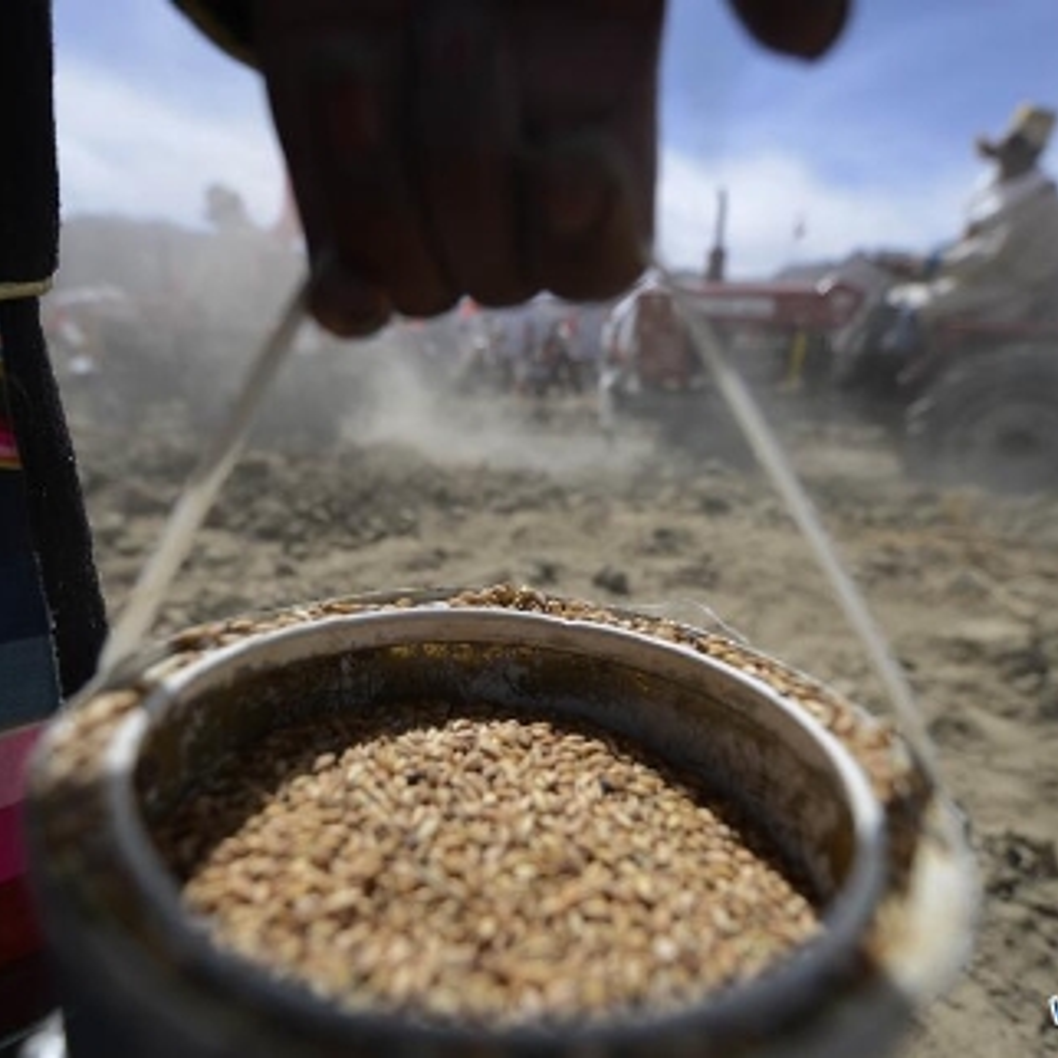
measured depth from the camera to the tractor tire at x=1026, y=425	16 feet.
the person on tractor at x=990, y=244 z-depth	16 feet.
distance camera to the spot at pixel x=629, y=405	20 feet.
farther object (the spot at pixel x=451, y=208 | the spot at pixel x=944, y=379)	The spot at pixel x=944, y=379.
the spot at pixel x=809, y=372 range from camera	20 feet.
